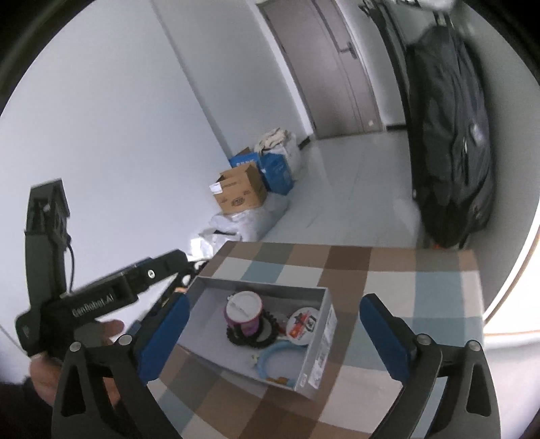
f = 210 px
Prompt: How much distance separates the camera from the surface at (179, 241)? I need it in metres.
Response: 1.066 m.

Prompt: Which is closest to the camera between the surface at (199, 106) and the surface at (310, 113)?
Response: The surface at (199, 106).

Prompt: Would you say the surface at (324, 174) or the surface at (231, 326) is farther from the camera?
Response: The surface at (324, 174).

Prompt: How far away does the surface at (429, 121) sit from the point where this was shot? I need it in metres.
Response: 0.234 m.

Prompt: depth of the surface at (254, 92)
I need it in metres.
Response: 1.510 m.

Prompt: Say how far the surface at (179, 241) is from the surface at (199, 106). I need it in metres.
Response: 0.857 m.

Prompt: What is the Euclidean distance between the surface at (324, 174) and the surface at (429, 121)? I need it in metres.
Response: 1.306 m.

